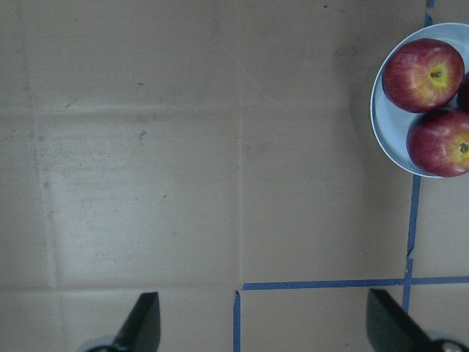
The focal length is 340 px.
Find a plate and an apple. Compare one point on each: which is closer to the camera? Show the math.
Plate: at (391, 122), depth ≈ 42.5 cm
Apple: at (423, 72), depth ≈ 35.2 cm
Depths: 35.2 < 42.5
Closer to the camera: apple
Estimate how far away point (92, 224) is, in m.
0.440
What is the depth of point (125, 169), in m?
0.429
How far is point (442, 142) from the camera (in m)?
0.375
